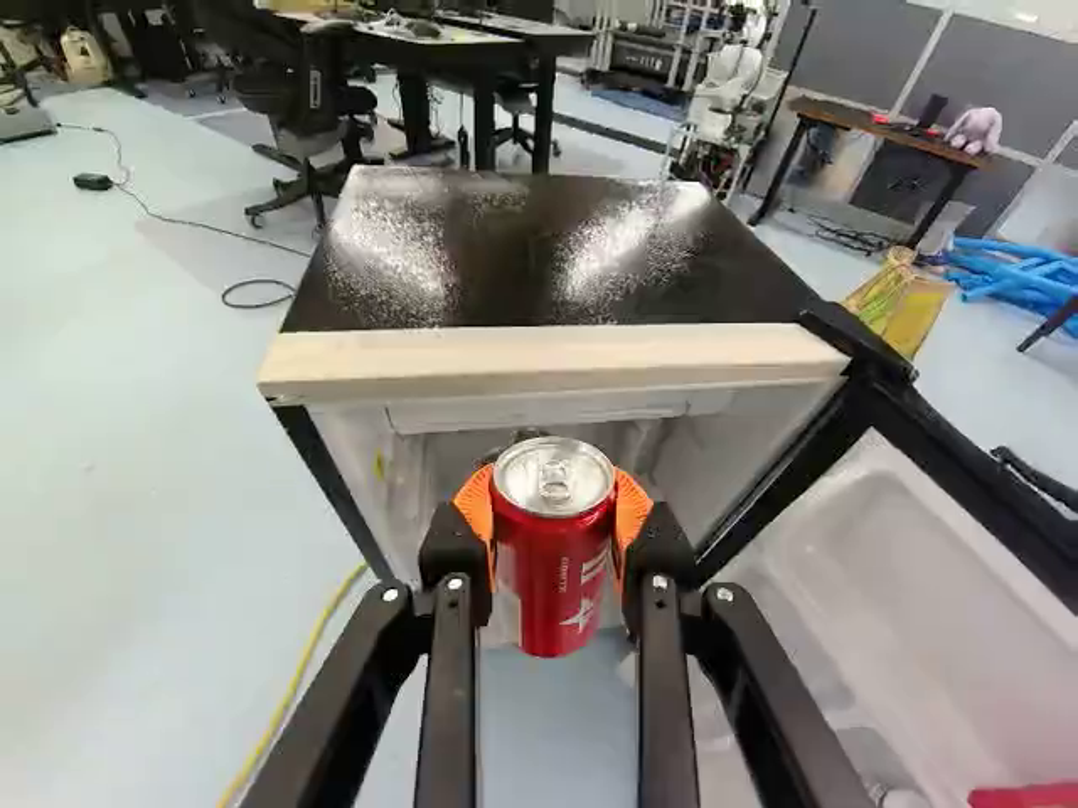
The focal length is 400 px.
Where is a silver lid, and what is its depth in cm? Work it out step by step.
Pixel: (556, 478)
Opposite edges: (494, 477), (613, 477)
Size in the image = 613 − 494 = 119 px
Actual size ≈ 5.3 cm
Distance from the camera = focal length × actual size / size in the image = 400 × 5.3 / 119 = 17.8 cm
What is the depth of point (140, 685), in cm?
74.0
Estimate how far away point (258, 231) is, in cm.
189.7
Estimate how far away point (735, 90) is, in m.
2.245
